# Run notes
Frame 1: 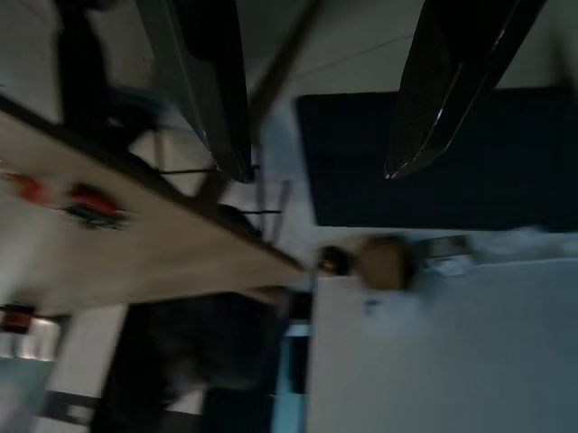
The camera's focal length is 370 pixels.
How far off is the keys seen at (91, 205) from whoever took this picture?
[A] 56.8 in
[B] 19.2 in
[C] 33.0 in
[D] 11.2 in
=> [B]
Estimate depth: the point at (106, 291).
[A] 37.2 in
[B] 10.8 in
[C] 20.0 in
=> [A]
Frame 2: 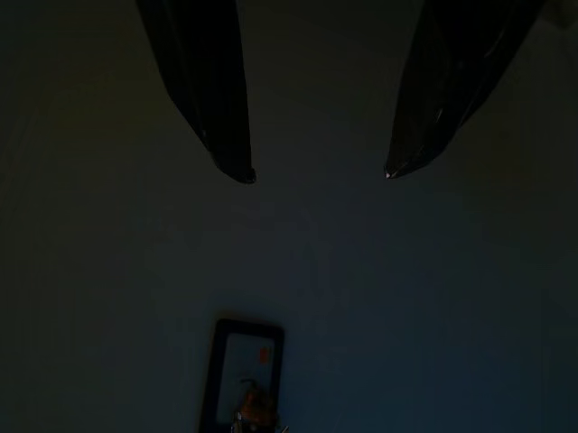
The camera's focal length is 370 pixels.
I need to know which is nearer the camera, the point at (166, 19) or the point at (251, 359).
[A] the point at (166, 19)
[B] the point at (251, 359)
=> [A]
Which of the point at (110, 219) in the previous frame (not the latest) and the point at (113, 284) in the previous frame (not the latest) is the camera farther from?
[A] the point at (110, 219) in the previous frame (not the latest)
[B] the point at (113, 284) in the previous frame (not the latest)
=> [B]
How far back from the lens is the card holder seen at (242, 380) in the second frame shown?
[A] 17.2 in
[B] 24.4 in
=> [A]
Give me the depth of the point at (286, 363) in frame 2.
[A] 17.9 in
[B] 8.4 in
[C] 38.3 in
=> [A]
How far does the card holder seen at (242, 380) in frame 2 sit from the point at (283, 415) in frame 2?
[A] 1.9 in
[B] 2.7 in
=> [B]
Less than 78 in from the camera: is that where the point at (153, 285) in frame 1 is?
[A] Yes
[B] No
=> [A]
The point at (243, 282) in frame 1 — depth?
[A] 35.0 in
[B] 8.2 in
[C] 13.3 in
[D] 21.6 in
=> [A]
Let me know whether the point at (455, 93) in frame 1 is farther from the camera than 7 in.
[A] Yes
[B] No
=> [B]
